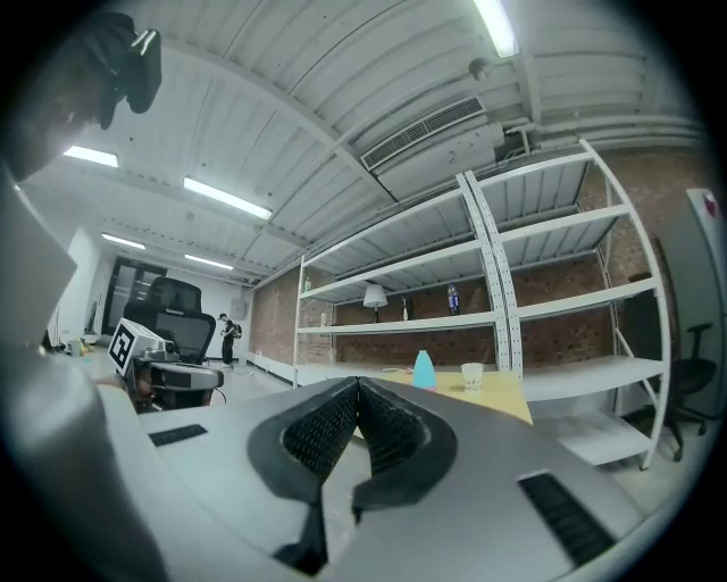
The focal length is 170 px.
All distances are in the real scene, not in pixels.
distance from pixel x=240, y=352 to pixel x=353, y=372 is roughly 5.1 m
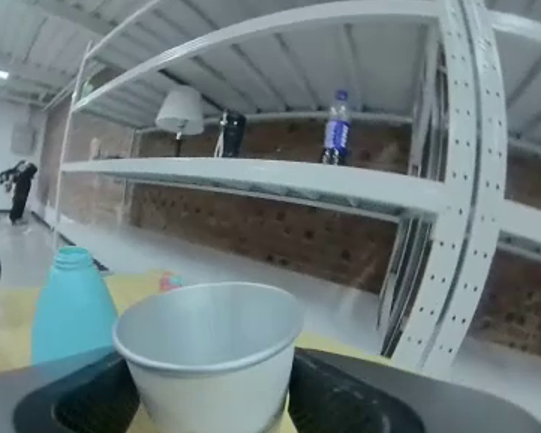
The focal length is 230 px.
distance from pixel x=95, y=147 to pixel x=270, y=165 is roughly 1.1 m
